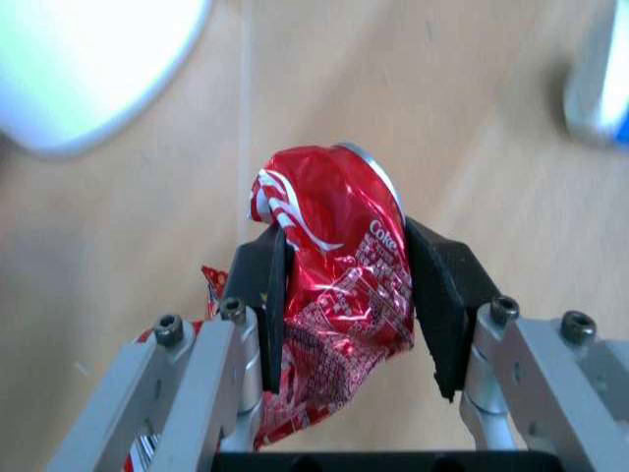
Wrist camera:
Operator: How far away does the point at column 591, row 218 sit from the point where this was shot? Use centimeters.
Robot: The camera is separated from the point at column 591, row 218 by 21.9 cm.
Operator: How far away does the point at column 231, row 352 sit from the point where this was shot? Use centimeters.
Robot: The camera is separated from the point at column 231, row 352 by 7.7 cm.
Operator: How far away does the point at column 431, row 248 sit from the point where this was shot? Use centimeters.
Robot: The camera is separated from the point at column 431, row 248 by 10.7 cm.
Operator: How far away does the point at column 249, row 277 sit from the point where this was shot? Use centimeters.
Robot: The camera is separated from the point at column 249, row 277 by 9.9 cm.
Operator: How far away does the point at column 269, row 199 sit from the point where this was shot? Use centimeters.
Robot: The camera is separated from the point at column 269, row 199 by 12.2 cm.
